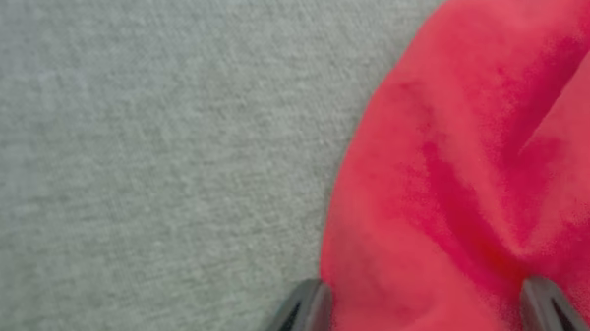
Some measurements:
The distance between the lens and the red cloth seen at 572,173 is 3.5 inches.
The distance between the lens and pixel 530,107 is 4.3 inches.
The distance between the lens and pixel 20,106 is 4.2 inches.
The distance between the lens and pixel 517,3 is 5.1 inches.
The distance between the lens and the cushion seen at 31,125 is 4.1 inches.
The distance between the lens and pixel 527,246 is 3.5 inches.
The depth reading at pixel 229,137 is 4.4 inches.
